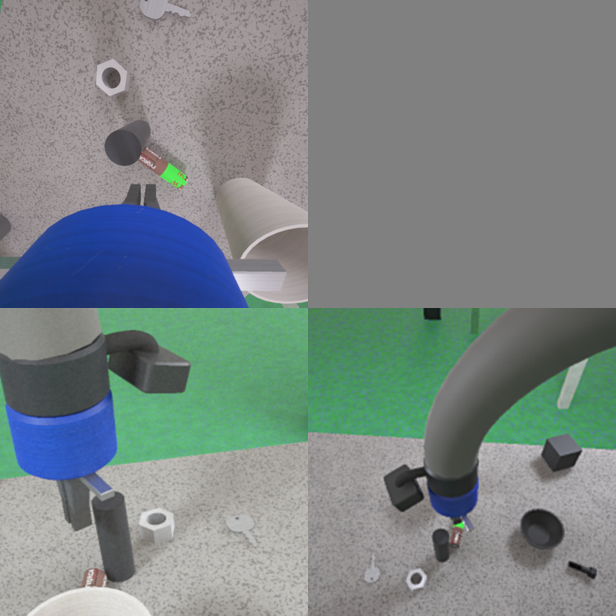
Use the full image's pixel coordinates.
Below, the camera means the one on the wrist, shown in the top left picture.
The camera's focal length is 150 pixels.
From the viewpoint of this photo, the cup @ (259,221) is 12 centimeters away.
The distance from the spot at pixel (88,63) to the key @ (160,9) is 9 centimeters.
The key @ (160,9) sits 15 centimeters from the camera.
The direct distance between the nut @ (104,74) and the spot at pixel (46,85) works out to 8 centimeters.
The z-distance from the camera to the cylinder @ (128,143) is 11 centimeters.
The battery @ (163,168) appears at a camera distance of 18 centimeters.
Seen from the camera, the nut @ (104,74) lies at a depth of 17 centimeters.
